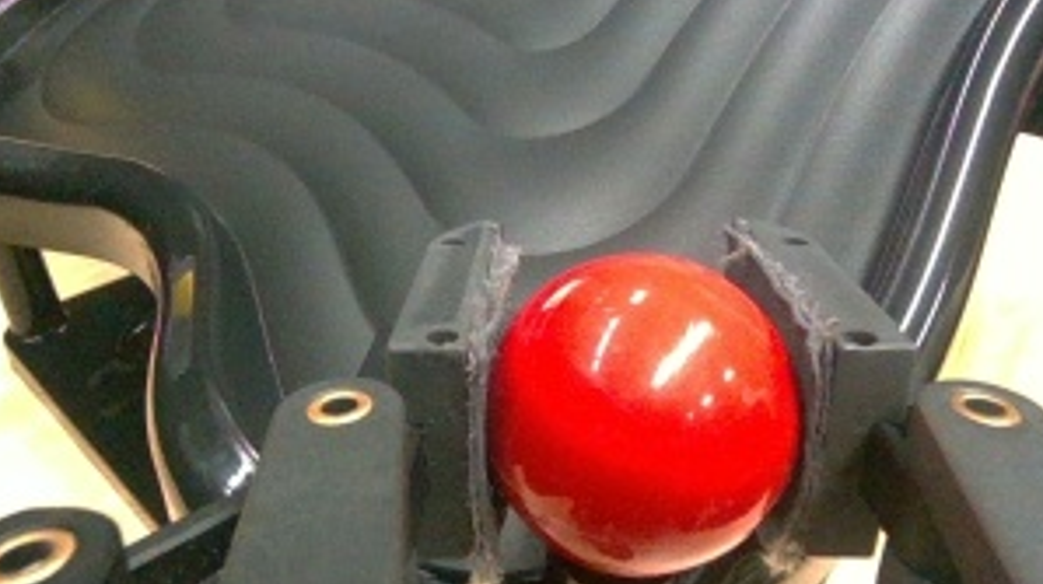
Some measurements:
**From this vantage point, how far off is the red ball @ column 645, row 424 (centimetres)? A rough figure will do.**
The camera is 7 cm from the red ball @ column 645, row 424.

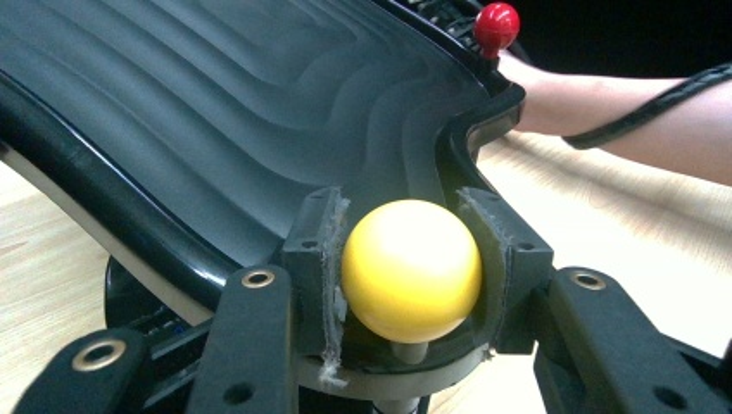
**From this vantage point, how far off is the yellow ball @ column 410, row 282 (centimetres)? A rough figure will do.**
The camera is 8 cm from the yellow ball @ column 410, row 282.

